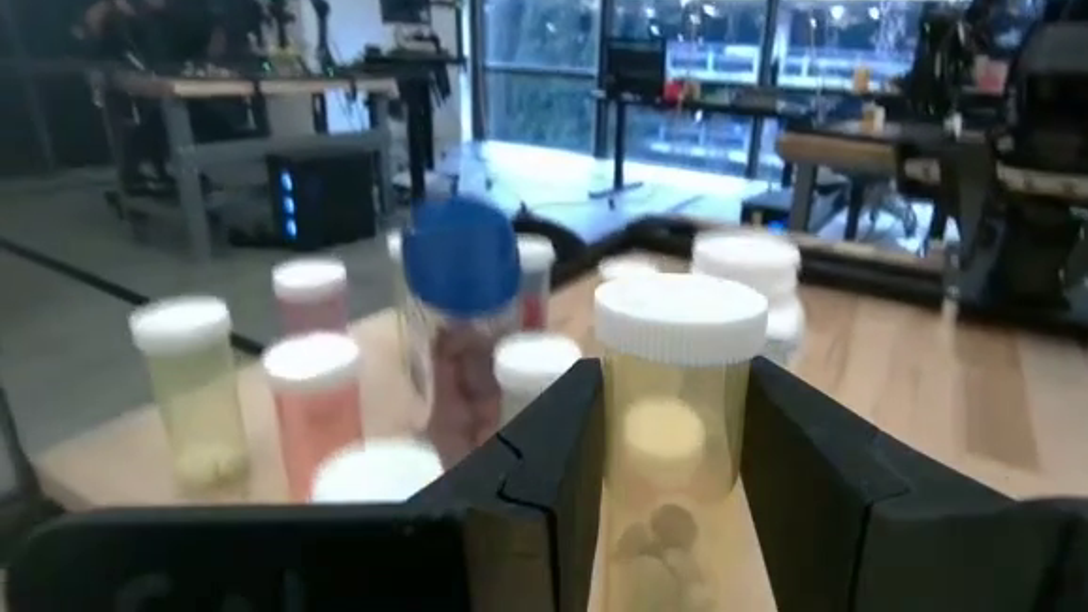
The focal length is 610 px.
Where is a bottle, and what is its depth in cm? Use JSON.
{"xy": [177, 326], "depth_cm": 19.1}
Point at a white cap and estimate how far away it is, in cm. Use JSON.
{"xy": [680, 319], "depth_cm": 8.7}
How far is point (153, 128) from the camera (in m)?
2.755
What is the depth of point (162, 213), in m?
2.864
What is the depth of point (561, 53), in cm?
448.6
